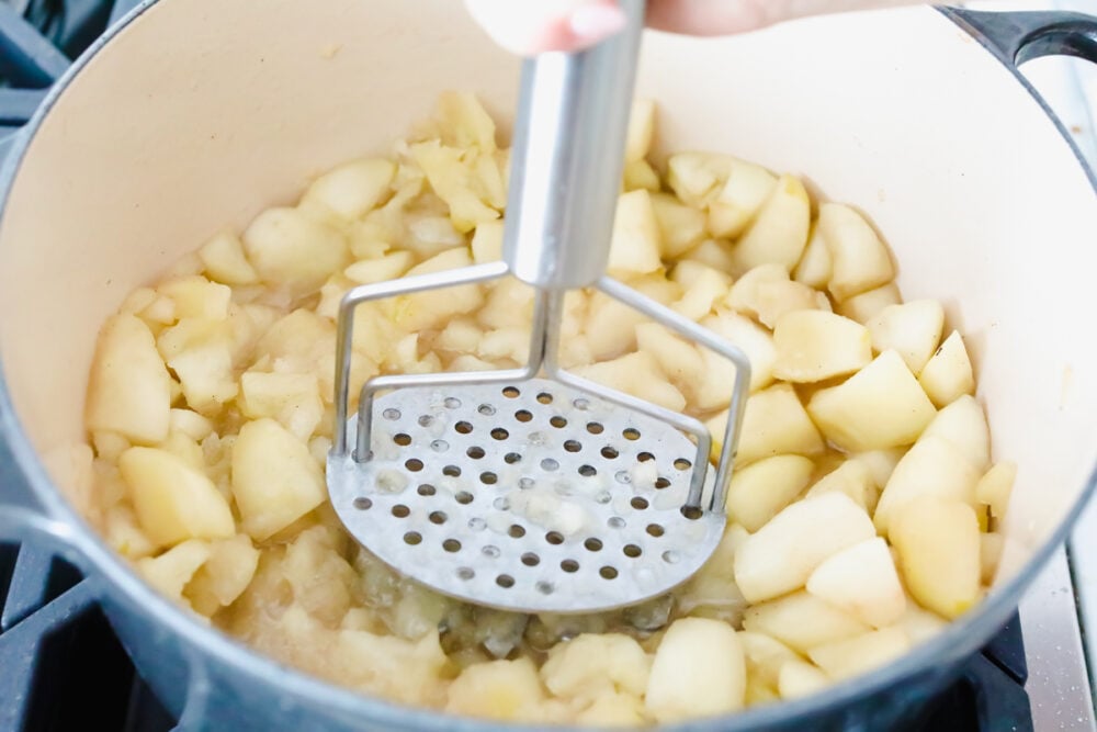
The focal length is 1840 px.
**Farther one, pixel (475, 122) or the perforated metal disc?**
Pixel (475, 122).

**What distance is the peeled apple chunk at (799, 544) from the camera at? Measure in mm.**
457 mm.

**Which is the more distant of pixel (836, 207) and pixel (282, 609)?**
Pixel (836, 207).

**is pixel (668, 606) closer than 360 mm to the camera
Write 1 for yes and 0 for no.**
0

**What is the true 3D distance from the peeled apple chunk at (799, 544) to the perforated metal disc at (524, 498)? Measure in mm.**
70 mm.

